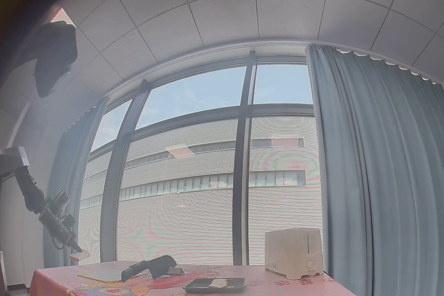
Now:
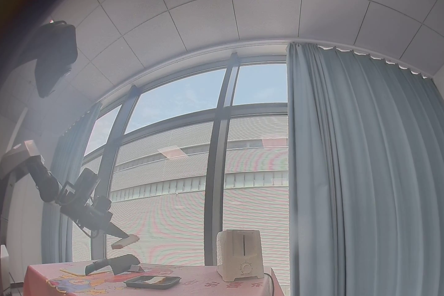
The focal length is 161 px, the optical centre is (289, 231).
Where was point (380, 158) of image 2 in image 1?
[400, 162]
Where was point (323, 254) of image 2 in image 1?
[356, 252]
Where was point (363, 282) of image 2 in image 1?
[388, 277]
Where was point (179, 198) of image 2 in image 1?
[202, 197]
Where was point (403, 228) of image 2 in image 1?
[421, 227]
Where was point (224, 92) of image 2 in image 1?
[247, 91]
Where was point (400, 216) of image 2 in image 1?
[418, 216]
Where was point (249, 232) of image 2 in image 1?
[312, 230]
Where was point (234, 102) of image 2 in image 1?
[254, 101]
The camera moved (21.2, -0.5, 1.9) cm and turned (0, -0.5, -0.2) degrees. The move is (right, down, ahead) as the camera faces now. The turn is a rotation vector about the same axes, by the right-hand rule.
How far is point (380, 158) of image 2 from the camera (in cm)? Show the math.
In image 1: (400, 162)
Lens distortion: too large to triangulate
Depth ≈ 100.1 cm
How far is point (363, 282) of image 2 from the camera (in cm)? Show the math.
In image 1: (388, 277)
Lens distortion: too large to triangulate
Depth ≈ 95.1 cm
